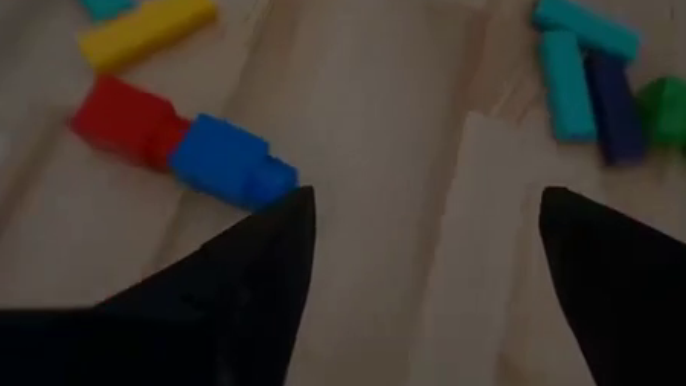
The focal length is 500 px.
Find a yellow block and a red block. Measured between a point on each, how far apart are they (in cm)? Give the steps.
Yellow block: pixel (139, 32), depth ≈ 27.6 cm
Red block: pixel (122, 116), depth ≈ 24.1 cm
Difference in the image plane ≈ 4.9 cm
Depth difference = 27.6 - 24.1 = 3.5 cm
Total distance = √(difference in the image plane² + depth difference²) = √(4.9² + 3.5²) = 6.0 cm
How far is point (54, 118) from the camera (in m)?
0.27
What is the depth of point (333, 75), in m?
0.31
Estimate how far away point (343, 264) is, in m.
0.26
